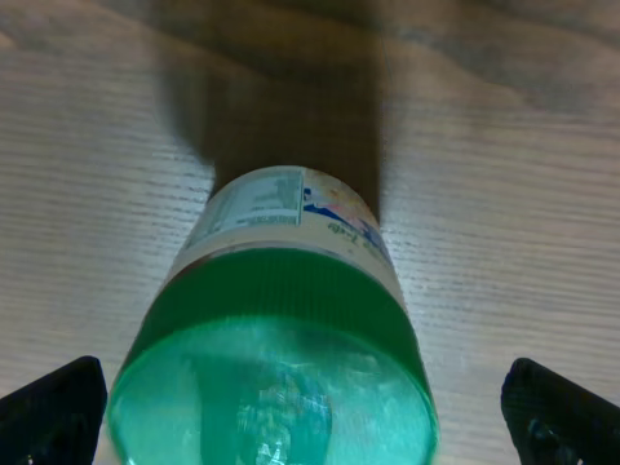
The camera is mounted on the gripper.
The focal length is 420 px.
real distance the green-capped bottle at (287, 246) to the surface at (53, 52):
99 millimetres
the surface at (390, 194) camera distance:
145 millimetres
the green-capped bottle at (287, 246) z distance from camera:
87 millimetres
